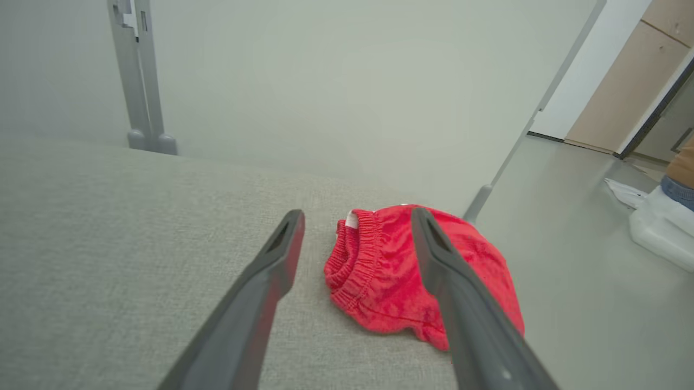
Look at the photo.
Of pixel (185, 329) and pixel (288, 35), the more remote from the camera is pixel (288, 35).
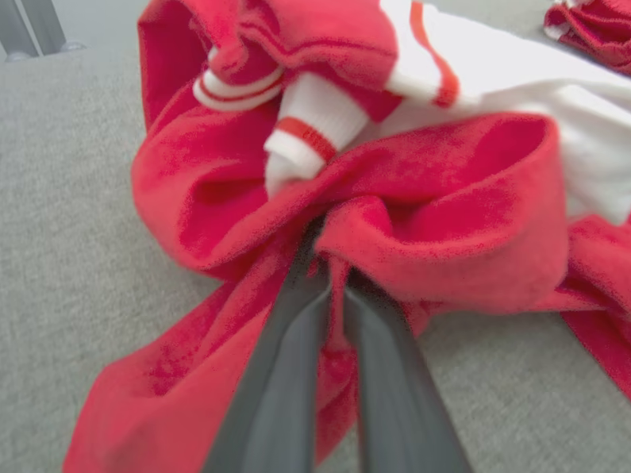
Of pixel (9, 18) and pixel (99, 110), the more remote from the camera is pixel (9, 18).
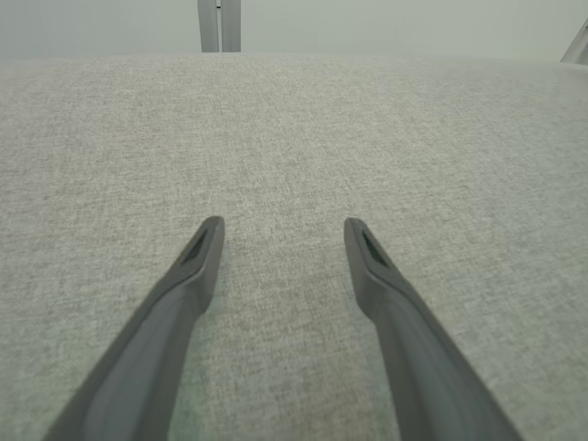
Of pixel (459, 230) and pixel (355, 426), the more remote from the camera is pixel (459, 230).
